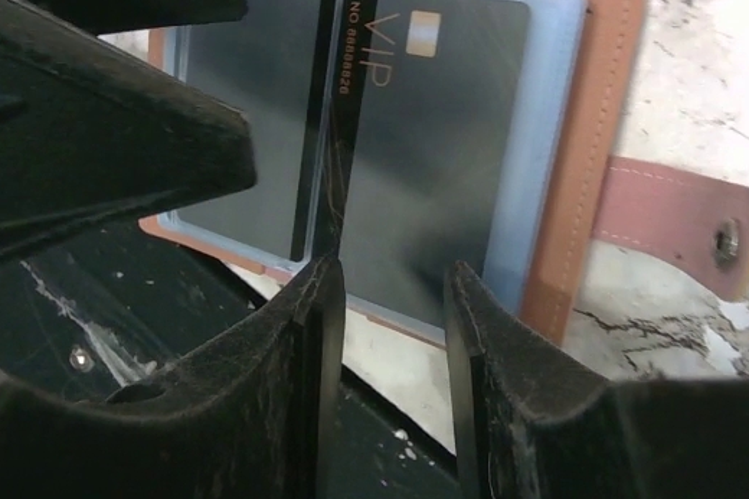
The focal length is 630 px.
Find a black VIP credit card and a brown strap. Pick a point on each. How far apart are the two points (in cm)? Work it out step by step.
Black VIP credit card: pixel (429, 46), depth ~ 16.1 cm
Brown strap: pixel (687, 218), depth ~ 14.4 cm
Offset across the image ~ 7.3 cm
Depth offset = 16.1 - 14.4 = 1.7 cm
Total distance = sqrt(offset across the image**2 + depth offset**2) = sqrt(7.3**2 + 1.7**2) = 7.5 cm
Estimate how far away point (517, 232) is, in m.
0.157
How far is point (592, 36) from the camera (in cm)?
14.8
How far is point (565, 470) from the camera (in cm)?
4.2
